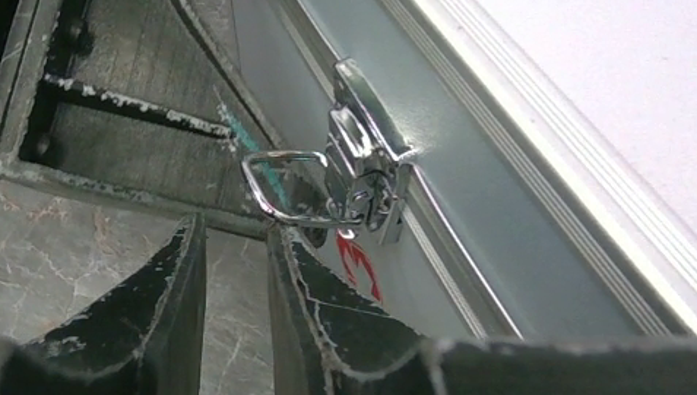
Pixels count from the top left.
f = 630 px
Please determine how far apart the surface at (387, 149) and the surface at (553, 306) are.
4.7 cm

Please determine how far apart the surface at (488, 104) and the surface at (472, 116) are.
0.6 cm

Please determine how far apart the surface at (539, 148) and the surface at (531, 116) are.
0.6 cm

Pick the farther one: the surface at (160, 138) or the surface at (531, 116).
the surface at (160, 138)

Is the surface at (472, 116) less than 7 cm away from where the picture was taken? Write 1 for yes and 0 for no.
0

depth of the surface at (387, 149)
13.5 cm

